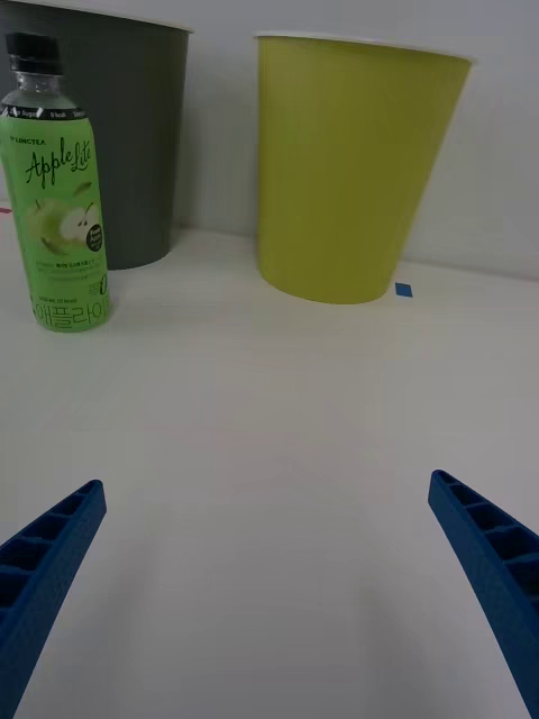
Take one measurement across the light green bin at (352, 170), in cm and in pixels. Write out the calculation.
Real size ≈ 22.8 cm
Opposite edges: (326, 302), (365, 42)
Size in pixels = √((365 − 326)² + (302 − 42)²) = 263 px
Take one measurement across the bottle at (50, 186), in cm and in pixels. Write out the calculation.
Real size ≈ 18.4 cm
Opposite edges: (39, 74), (66, 332)
Size in pixels = √((66 − 39)² + (332 − 74)²) = 259 px
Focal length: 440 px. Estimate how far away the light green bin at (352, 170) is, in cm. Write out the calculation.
Depth = focal length × real size ÷ size in pixels = 440 × 22.8 ÷ 263 = 38.1 cm
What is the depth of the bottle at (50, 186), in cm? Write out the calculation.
Depth = focal length × real size ÷ size in pixels = 440 × 18.4 ÷ 259 = 31.3 cm
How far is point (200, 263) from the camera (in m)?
0.526
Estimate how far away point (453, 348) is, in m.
0.420
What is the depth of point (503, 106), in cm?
49.8
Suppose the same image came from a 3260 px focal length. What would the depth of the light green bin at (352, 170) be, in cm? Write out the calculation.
Depth = focal length × real size ÷ size in pixels = 3260 × 22.8 ÷ 263 = 282.6 cm
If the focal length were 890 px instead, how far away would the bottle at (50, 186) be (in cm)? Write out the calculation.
Depth = focal length × real size ÷ size in pixels = 890 × 18.4 ÷ 259 = 63.2 cm
